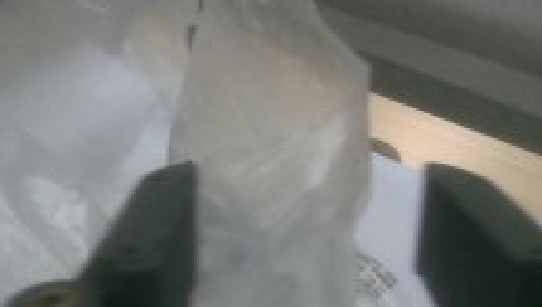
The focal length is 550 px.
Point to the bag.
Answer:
[271, 119]

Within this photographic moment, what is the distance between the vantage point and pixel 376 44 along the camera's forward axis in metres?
1.847

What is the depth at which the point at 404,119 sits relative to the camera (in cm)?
49.6

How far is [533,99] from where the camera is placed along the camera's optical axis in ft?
5.457

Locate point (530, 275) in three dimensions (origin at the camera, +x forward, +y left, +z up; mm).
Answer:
(70, -33, -16)

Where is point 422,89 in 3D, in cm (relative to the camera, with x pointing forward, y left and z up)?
(166.9, -45.6, 19.3)

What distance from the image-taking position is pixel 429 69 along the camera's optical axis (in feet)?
5.731

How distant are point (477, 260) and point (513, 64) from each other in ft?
6.231

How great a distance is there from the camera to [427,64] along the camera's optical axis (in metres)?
1.770

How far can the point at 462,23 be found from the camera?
77.54 inches

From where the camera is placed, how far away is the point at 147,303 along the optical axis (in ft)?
0.229

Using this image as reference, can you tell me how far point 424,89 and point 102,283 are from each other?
1.686 m

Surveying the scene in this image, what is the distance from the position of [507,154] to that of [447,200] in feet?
1.364

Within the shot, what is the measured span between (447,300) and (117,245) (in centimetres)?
5.4

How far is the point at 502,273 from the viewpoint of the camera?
2.88 inches
